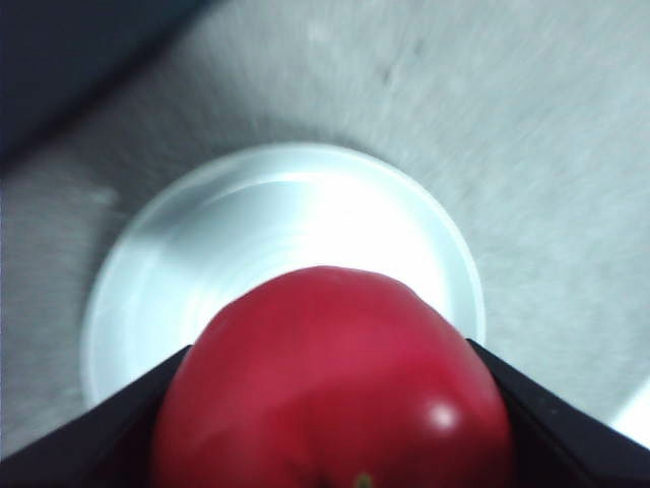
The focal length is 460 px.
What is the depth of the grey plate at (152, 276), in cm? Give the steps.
Real span: about 17.6 cm
Opposite edges: (91, 291), (458, 231)
Apparent span = sqrt((458 - 91)^2 + (291 - 231)^2) = 372 px
Distance = focal length * real span / apparent span = 460 * 17.6 / 372 = 21.8 cm
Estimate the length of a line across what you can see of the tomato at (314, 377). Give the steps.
Real span: about 6.0 cm
Opposite edges: (174, 377), (492, 377)
Apparent span = 492 - 174 = 318 px
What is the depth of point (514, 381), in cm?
9.6
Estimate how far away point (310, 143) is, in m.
0.22
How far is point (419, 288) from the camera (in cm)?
24.7
